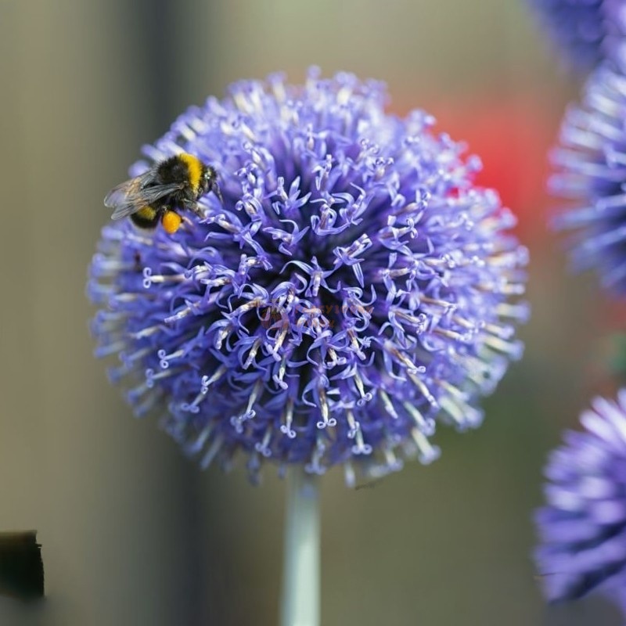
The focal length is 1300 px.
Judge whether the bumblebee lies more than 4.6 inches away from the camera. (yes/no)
yes
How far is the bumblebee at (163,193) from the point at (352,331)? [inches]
approx. 1.1 inches
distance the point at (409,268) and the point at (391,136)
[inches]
approx. 0.7 inches
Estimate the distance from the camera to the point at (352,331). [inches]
approx. 5.6 inches
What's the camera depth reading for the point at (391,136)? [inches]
approx. 6.1 inches
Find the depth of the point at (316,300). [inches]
approx. 5.7 inches
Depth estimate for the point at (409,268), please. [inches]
approx. 5.7 inches
